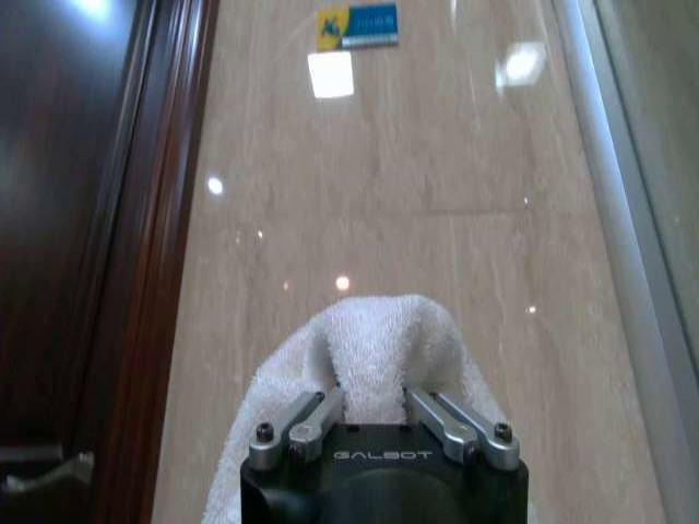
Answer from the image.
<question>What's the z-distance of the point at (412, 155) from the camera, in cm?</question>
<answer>Approximately 46.6 centimetres.</answer>
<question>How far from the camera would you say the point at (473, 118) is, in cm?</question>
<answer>Close to 47.4 centimetres.</answer>
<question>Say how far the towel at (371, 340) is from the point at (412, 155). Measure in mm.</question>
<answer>They're about 326 millimetres apart.</answer>
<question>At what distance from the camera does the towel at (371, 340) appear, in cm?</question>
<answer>The depth is 17.7 centimetres.</answer>
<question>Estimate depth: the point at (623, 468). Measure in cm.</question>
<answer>Depth: 34.4 centimetres.</answer>
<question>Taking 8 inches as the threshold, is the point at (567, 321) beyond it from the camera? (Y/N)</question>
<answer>Y</answer>
